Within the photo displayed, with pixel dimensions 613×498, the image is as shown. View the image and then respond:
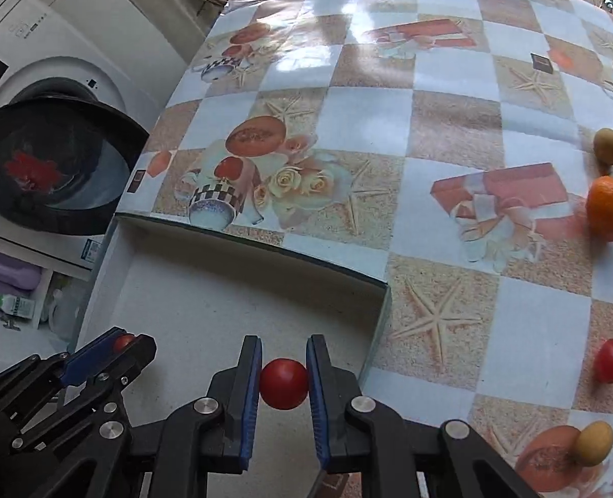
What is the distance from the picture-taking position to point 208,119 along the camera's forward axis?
26.0cm

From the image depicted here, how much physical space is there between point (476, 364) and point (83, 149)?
68.0 cm

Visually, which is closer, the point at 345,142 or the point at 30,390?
the point at 30,390

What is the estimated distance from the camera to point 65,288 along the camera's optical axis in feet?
2.489

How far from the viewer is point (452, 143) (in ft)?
0.587

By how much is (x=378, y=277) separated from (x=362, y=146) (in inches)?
3.50

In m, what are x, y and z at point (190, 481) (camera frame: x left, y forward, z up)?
(0.023, 0.047, -0.047)

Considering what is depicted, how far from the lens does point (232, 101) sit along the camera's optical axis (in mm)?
257

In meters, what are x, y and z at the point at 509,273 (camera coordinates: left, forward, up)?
(-0.112, 0.145, -0.012)

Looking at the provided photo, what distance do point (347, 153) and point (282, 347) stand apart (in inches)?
5.10

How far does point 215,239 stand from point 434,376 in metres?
0.147

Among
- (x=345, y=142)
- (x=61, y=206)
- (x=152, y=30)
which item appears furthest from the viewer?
(x=152, y=30)

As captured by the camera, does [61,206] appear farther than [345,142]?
Yes

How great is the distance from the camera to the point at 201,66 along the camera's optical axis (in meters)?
0.302

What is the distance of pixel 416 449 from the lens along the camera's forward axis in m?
0.064

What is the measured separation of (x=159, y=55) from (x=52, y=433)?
124.2 cm

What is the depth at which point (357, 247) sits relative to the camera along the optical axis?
178mm

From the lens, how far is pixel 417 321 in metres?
0.155

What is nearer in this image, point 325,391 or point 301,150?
point 325,391

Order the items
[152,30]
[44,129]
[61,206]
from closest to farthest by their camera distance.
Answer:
[44,129] → [61,206] → [152,30]

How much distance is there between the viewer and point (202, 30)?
789mm

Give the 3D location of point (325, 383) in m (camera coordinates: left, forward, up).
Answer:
(-0.006, 0.088, -0.040)

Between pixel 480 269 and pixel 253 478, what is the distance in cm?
17.7
